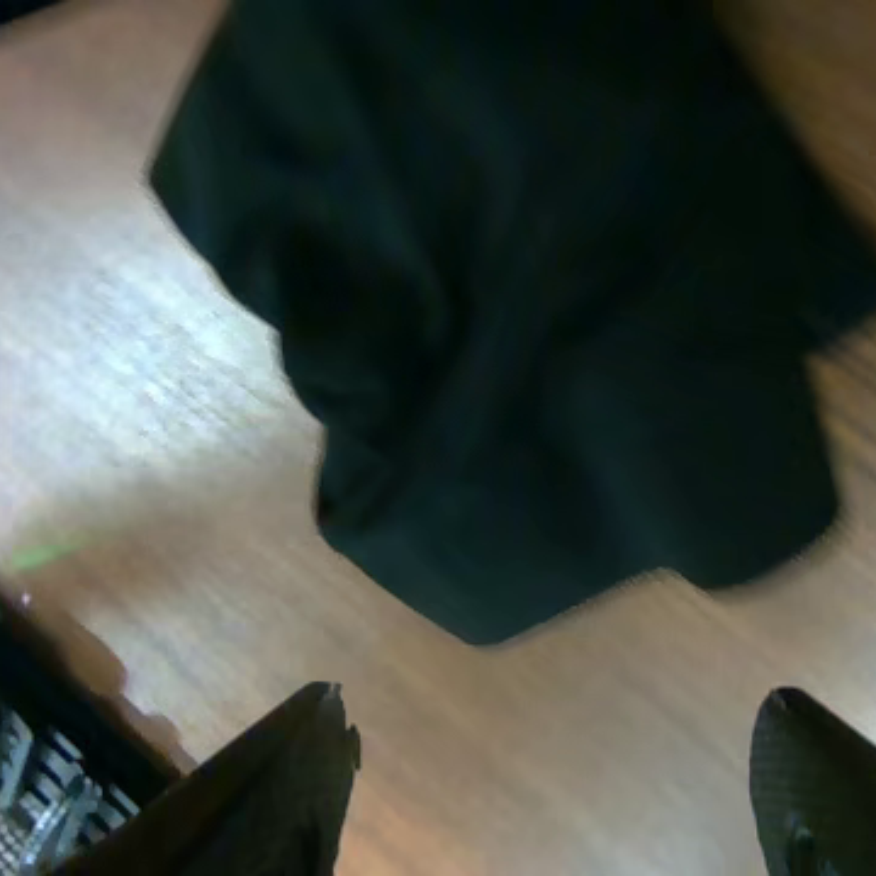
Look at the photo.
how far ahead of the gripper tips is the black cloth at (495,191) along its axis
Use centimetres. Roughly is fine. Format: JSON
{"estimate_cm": 18}
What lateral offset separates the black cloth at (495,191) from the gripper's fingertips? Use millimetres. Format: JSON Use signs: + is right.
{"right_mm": -18}
